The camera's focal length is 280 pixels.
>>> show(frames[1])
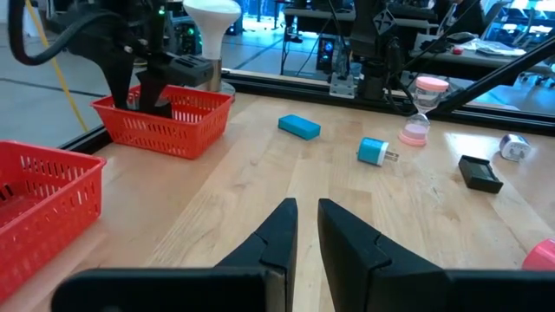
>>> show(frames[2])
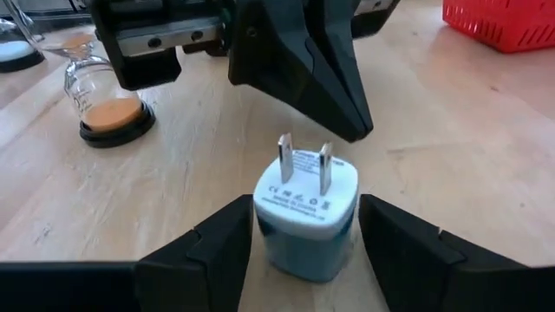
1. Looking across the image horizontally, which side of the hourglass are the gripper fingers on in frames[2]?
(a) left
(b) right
b
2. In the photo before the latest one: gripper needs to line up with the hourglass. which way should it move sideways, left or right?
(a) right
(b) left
a
